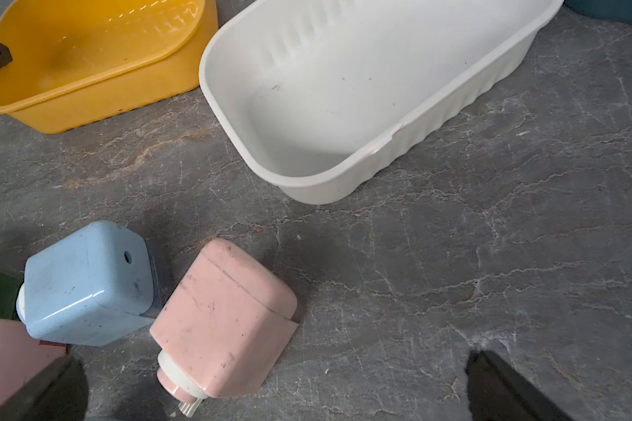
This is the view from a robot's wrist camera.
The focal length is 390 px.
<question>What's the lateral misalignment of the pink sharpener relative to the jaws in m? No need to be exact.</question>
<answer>Left by 0.03 m</answer>
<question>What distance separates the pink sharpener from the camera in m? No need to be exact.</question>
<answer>0.21 m</answer>
